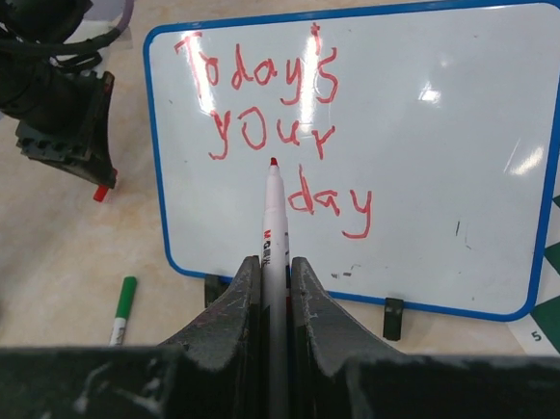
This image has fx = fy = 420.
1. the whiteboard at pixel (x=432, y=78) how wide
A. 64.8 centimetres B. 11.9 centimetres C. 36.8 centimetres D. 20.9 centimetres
D.
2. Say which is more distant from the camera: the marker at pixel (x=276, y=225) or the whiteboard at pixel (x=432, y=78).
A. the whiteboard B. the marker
A.
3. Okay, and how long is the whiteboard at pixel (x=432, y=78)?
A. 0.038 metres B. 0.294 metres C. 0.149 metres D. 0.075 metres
B.
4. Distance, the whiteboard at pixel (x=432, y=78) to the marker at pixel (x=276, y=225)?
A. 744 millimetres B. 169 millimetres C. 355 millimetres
B.
